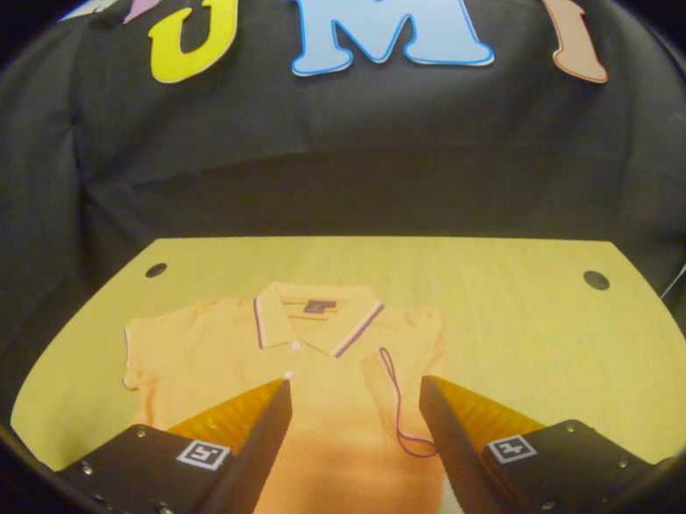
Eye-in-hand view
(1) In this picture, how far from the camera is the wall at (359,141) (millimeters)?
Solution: 443 millimeters
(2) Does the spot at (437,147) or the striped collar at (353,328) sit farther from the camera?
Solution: the spot at (437,147)
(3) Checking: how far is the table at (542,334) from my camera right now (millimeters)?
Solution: 267 millimeters
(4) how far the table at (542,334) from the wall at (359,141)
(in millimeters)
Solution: 433 millimeters
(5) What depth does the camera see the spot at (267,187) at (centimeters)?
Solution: 51.8 centimeters
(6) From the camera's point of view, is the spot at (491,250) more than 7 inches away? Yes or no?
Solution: yes
